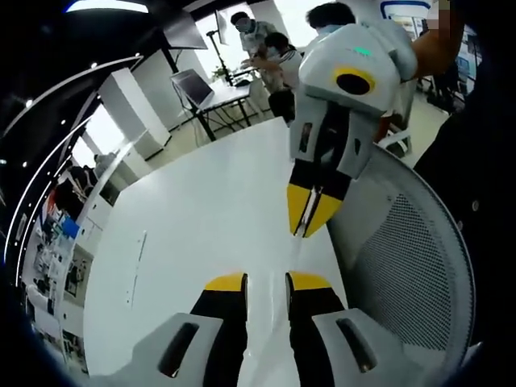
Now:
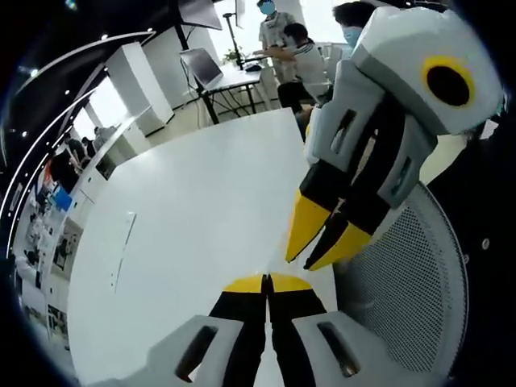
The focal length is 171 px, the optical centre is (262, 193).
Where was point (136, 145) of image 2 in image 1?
[137, 169]
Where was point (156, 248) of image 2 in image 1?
[168, 262]
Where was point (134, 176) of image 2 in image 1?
[140, 198]
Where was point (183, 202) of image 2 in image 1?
[190, 217]
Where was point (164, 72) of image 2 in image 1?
[156, 95]
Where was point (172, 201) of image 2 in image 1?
[179, 217]
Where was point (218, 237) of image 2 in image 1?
[226, 244]
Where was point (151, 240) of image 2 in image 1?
[163, 255]
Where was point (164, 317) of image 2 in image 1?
hidden
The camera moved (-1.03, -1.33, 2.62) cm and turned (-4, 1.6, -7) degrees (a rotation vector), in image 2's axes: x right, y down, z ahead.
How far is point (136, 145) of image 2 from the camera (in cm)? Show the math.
In image 1: (137, 169)
Lens distortion: too large to triangulate
Estimated depth ≈ 250.0 cm
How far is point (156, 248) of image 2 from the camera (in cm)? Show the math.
In image 1: (168, 262)
Lens distortion: too large to triangulate
Estimated depth ≈ 31.7 cm
